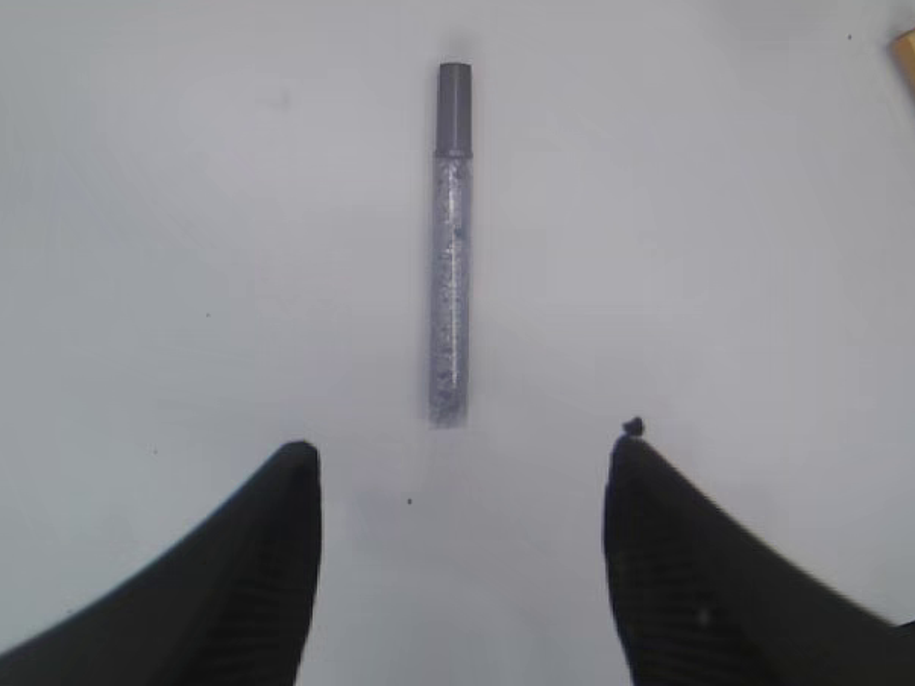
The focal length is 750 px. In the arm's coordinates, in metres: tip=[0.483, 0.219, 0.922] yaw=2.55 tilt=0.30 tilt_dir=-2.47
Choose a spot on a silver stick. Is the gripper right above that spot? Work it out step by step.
Silver stick: at (449, 248)
Spot straight below the gripper: (419, 358)
Offset right in the image ≈ 0.010 m
Offset up in the image ≈ 0.041 m
Image right, in the arm's axes = (cos(yaw), sin(yaw)) = (cos(2.55), sin(2.55)) = (-0.830, 0.558)
Image up, in the arm's axes = (-sin(yaw), cos(yaw)) = (-0.558, -0.830)
Move = offset right × image right + offset up × image up = 0.010 × (-0.830, 0.558) + 0.041 × (-0.558, -0.830) = (-0.031, -0.028) m
Target = tip + move = (0.483, 0.219) + (-0.031, -0.028) = (0.452, 0.191) m
Distance to move = √((-0.031)² + (-0.028)²) = 0.042 m
Lined up (within 0.02 m)? 0.042 ≥ 0.02, so no
